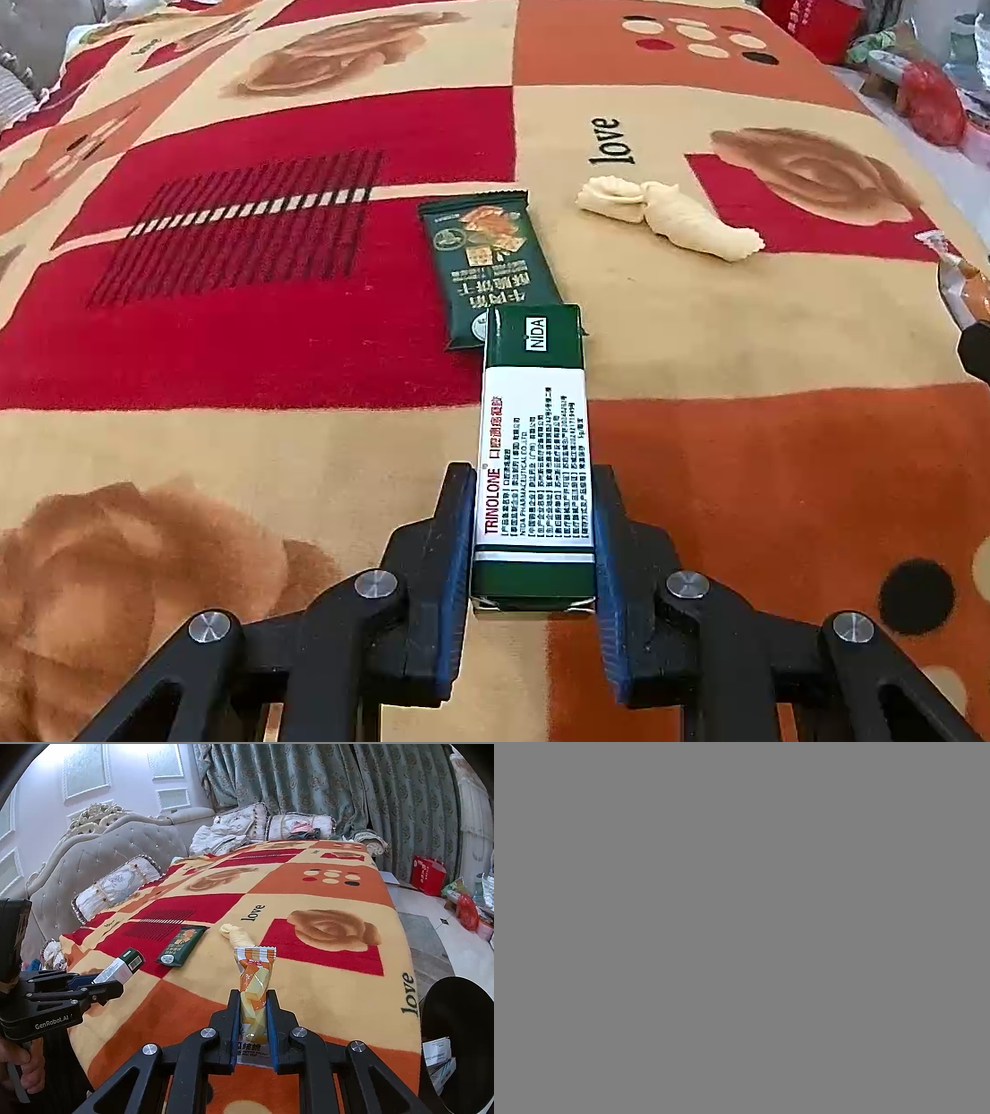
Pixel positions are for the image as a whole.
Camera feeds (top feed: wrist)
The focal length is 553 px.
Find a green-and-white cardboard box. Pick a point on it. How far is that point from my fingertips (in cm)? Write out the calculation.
Where the fingertips would meet: at (527, 494), depth ≈ 13.1 cm
Green-and-white cardboard box: at (534, 455), depth ≈ 11.1 cm
Ahead = object depth - fingertip depth = 11.1 - 13.1 = -2.0 cm
Right of the fingertips ≈ 0.1 cm
Down from the fingertips ≈ -1.3 cm
Distance = sqrt(ahead^2 + right^2 + down^2) = sqrt((-2.0)^2 + 0.1^2 + (-1.3)^2) = 2.4 cm
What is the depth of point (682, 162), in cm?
29.9
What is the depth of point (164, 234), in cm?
26.1
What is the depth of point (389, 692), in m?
0.064
